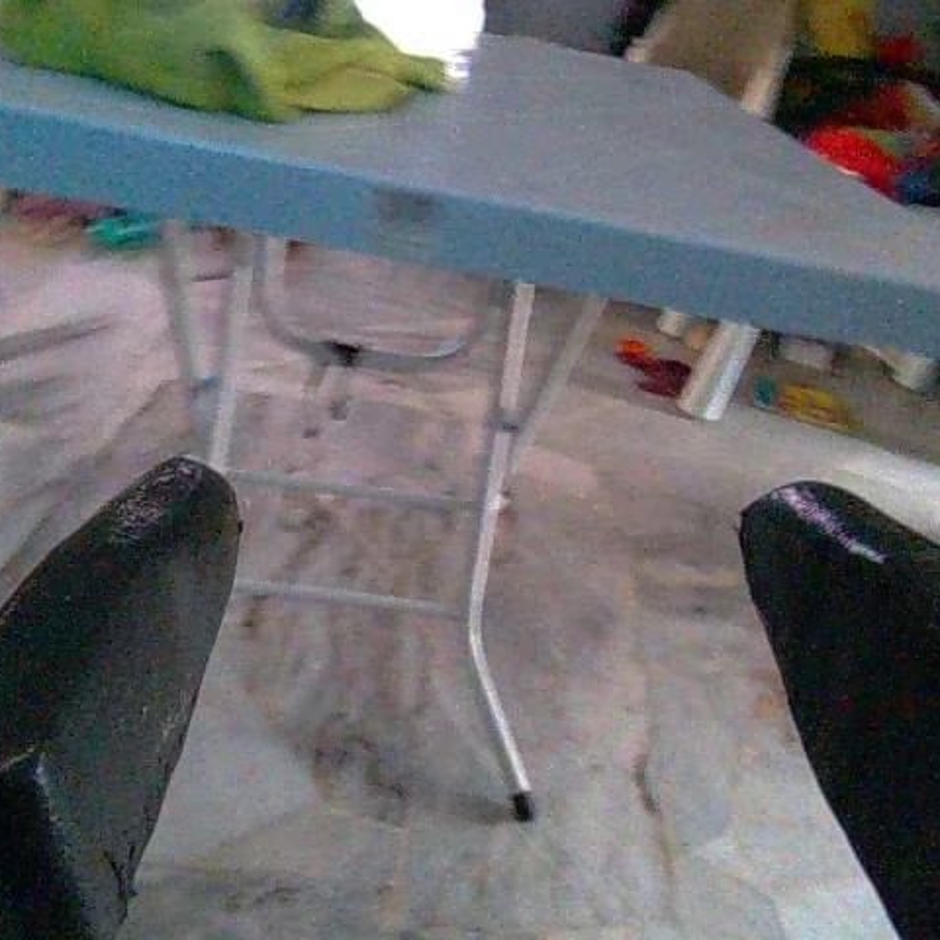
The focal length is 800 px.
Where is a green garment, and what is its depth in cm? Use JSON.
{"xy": [265, 59], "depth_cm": 40.4}
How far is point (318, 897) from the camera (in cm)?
82.2
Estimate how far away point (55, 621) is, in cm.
6.5
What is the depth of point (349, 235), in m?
0.398
